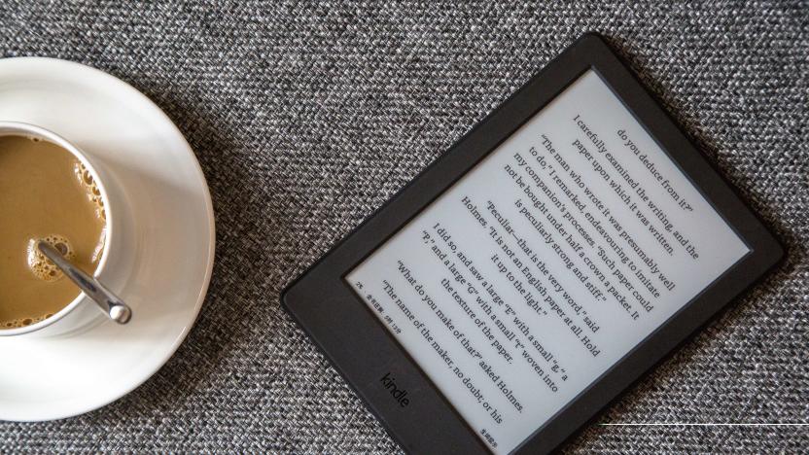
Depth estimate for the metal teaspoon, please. Approximately 385 mm
